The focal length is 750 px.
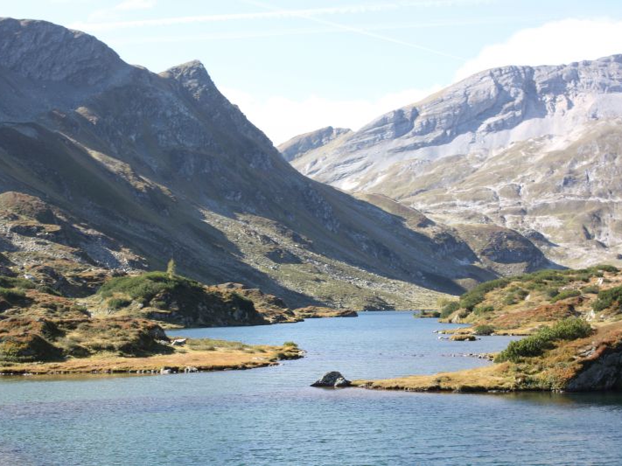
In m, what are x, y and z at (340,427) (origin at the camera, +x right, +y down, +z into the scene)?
(2.38, 15.61, 60.61)

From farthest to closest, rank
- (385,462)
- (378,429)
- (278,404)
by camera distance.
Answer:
(278,404) > (378,429) > (385,462)

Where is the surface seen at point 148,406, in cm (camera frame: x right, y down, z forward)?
(-1528, 1636, 7055)

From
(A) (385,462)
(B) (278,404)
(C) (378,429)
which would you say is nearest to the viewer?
(A) (385,462)

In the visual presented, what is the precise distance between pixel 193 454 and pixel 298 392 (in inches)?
1072

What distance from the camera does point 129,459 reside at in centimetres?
5113

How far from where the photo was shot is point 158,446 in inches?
2160

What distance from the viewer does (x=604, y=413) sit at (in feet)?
210

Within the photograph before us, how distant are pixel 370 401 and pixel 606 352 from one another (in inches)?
969

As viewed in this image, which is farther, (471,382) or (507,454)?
(471,382)

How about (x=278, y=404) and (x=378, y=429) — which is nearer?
(x=378, y=429)

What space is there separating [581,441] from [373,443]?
1492 cm

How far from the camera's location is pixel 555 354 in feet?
259

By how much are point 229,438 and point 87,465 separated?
11.6 m

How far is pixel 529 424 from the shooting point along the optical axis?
60133mm

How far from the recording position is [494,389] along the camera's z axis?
7616cm

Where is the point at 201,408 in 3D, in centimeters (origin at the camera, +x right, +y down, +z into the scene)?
(-1010, 1625, 6945)

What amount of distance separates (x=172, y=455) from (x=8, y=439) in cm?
1415

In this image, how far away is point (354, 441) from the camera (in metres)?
55.8

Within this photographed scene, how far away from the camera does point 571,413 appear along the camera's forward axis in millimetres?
64345

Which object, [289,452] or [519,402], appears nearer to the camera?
[289,452]

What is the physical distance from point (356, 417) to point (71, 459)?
24.4 metres

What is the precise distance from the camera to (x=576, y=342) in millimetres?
79324
